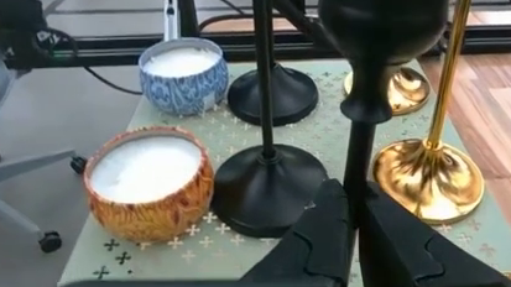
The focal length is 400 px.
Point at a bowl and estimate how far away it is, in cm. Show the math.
Location: (149, 172)
Edges: (84, 184), (212, 184)
Size in pixels = 212 - 84 = 128 px
Real size ≈ 6.0 cm
Distance from the camera = focal length × real size / size in pixels = 400 × 6.0 / 128 = 18.8 cm
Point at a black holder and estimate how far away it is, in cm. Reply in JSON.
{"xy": [270, 177], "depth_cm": 21.8}
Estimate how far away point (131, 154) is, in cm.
21.5
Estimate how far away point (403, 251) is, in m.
0.067
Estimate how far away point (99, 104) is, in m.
1.958
